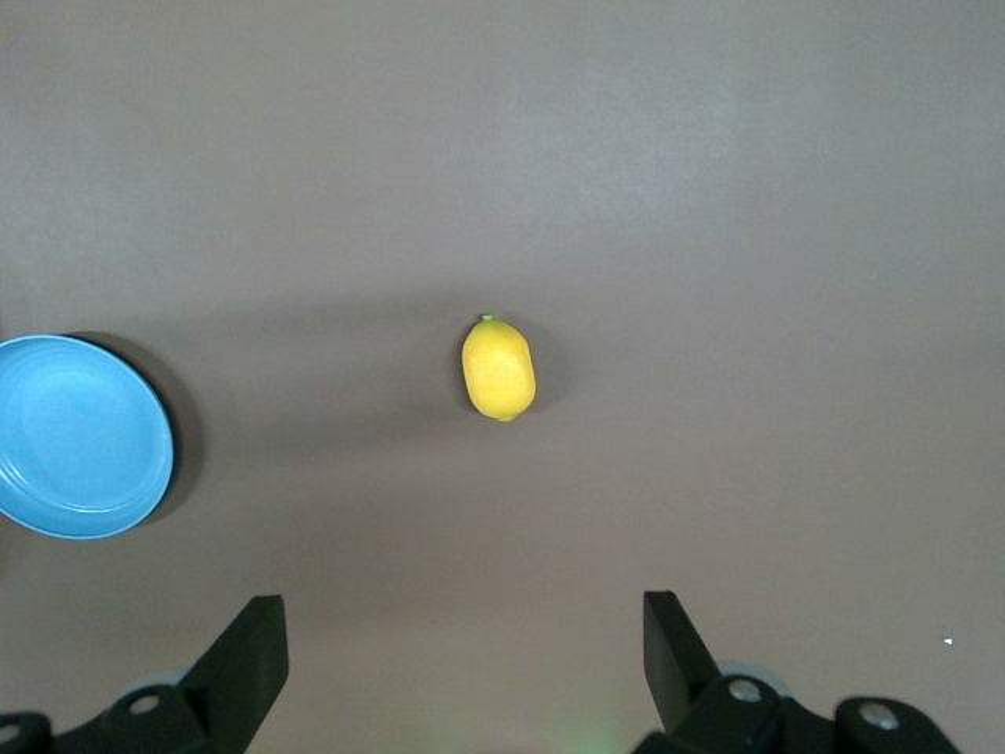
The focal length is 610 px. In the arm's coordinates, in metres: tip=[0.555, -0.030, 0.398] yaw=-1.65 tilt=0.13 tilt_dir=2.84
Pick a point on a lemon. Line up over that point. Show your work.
Lemon: pixel (500, 384)
Going straight down, the gripper lands at: (499, 352)
Gap right in the image ≈ 0.000 m
Gap up in the image ≈ -0.026 m
Image right, in the arm's axes = (cos(yaw), sin(yaw)) = (cos(-1.65), sin(-1.65)) = (-0.079, -0.997)
Image up, in the arm's axes = (-sin(yaw), cos(yaw)) = (0.997, -0.079)
Move = gap right * image right + gap up * image up = 0.000 * (-0.079, -0.997) + (-0.026) * (0.997, -0.079) = (-0.026, 0.002) m
New position = tip + move = (0.555, -0.030) + (-0.026, 0.002) = (0.529, -0.028) m
Distance to move = sqrt((-0.026)^2 + 0.002^2) = 0.026 m
Lined up to begin with (within 0.02 m)? 0.026 >= 0.02, so no
